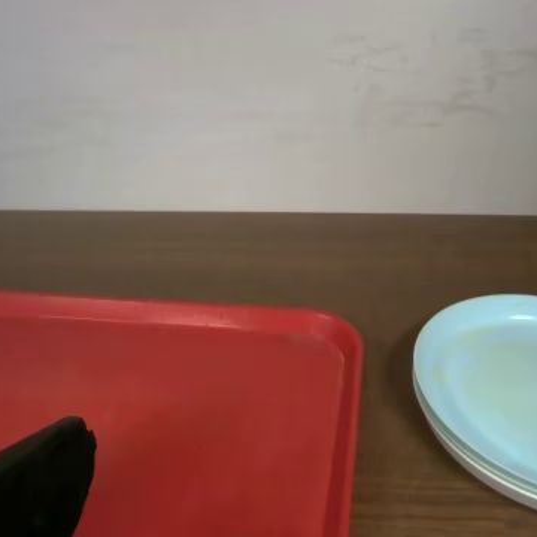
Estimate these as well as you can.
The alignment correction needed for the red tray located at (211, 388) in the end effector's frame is 80 millimetres to the left and 153 millimetres down.
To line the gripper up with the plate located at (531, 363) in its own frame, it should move 154 millimetres to the right and 142 millimetres down.
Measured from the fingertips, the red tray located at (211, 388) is 270 millimetres away.
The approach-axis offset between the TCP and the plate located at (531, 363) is 224 millimetres.
